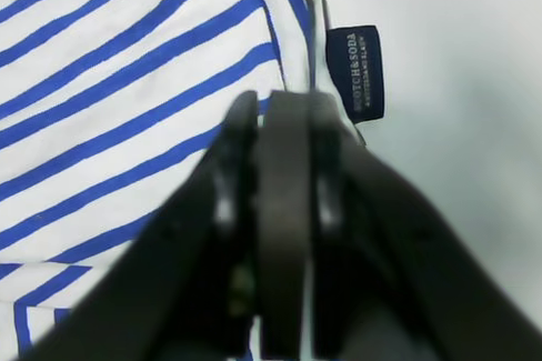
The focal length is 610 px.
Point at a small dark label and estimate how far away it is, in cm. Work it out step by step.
Location: (353, 43)
Endpoints: (351, 26), (359, 122)
Size in pixels = √((359 - 351)² + (122 - 26)²) = 96 px
Real size ≈ 3.2 cm
Distance from the camera = focal length · real size / size in pixels = 610 · 3.2 / 96 = 20.3 cm
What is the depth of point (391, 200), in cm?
9.1
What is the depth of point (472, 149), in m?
0.20
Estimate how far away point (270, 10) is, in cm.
21.0
